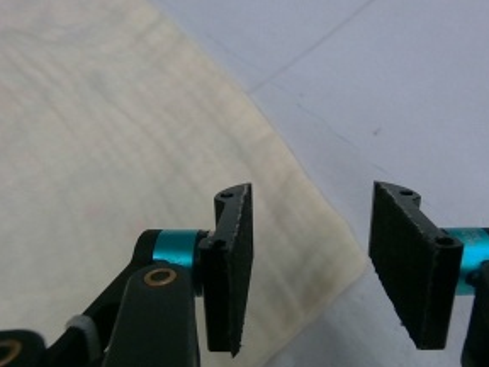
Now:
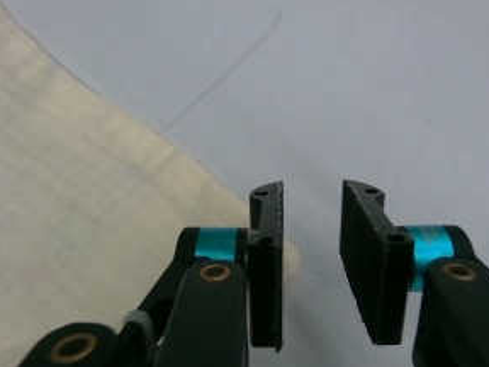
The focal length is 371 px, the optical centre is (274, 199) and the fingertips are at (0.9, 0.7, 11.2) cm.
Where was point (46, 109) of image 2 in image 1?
[172, 72]
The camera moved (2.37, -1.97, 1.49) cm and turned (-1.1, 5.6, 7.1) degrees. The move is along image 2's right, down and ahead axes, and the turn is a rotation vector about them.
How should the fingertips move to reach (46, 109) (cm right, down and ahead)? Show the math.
Match in image 1: (172, 72)
Lens distortion: small
With the camera's turn undone = (172, 72) rotated by (1.1, -5.6, -7.1) degrees = (115, 76)
Shift in x = 115 - 46 = 69 px
Pixels from centre = 115 - 274 = -159 px
Depth = (focal length · move right - pixels from centre · move ahead) / shift = (371 · 2.37 - (-159) · 1.49) / 69 = (879.27 - (-236.91)) / 69 = 1116.18 / 69 = 16.2 cm
Right of the camera ≈ -10.1 cm
Down from the camera ≈ -4.0 cm
Offset = (right, down, depth) - fingertips = (-10.1, -4.0, 16.2) - (0.9, 0.7, 11.2) = (-11.0, -4.7, 5.0) cm
Between the fingers? no
